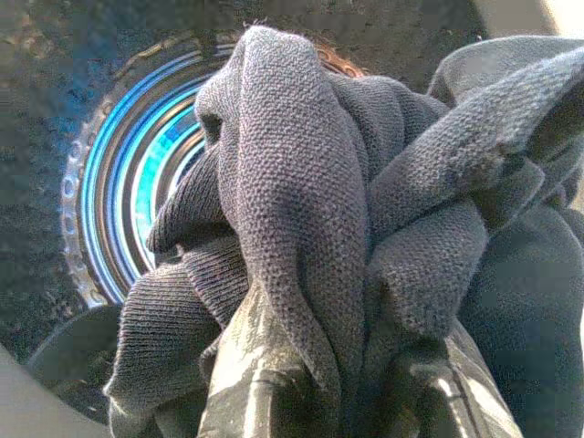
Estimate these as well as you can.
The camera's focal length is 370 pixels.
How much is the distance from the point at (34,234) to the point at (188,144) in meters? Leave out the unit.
0.260
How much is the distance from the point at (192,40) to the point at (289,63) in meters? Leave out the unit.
0.594
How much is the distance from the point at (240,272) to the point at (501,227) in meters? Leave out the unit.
0.057
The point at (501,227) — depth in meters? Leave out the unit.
0.076
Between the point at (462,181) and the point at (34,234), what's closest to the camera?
point at (462,181)
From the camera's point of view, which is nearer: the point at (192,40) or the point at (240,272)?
point at (240,272)
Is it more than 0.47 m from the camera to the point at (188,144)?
Yes.
